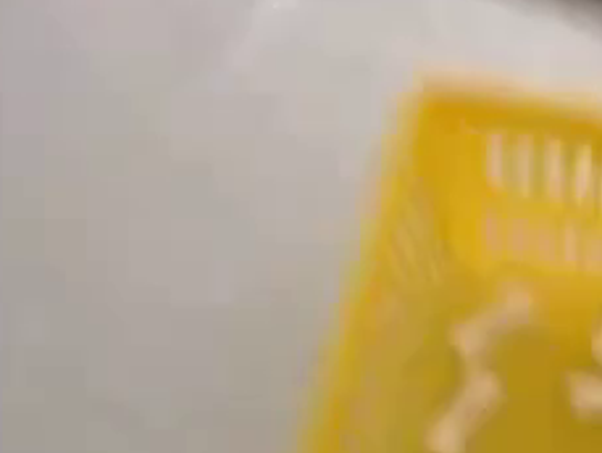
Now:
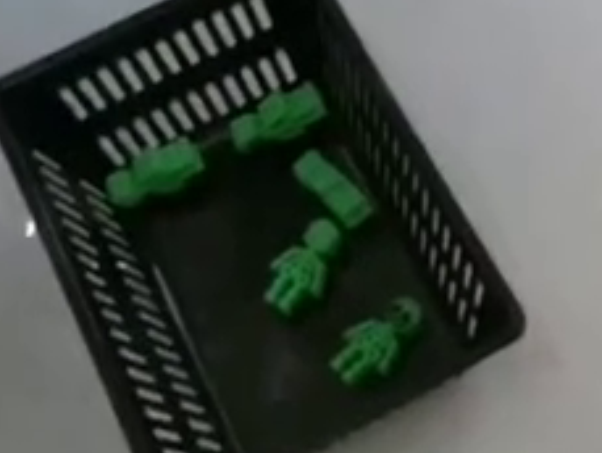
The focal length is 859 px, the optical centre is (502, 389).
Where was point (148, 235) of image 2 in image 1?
out of view
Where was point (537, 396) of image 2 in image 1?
out of view
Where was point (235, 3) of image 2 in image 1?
out of view
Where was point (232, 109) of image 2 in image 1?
out of view
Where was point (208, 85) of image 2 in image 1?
out of view
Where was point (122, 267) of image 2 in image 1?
out of view
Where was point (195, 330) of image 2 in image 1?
out of view
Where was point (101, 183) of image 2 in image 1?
out of view
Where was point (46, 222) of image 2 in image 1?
out of view
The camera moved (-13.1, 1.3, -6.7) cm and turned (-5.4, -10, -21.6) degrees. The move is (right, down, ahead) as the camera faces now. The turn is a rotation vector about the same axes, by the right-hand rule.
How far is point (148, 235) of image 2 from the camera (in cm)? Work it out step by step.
Match in image 1: out of view, so can't triangulate
Depth by eye ~ 30.1 cm
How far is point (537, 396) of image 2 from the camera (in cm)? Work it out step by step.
Match in image 1: out of view, so can't triangulate
Depth by eye ~ 28.7 cm
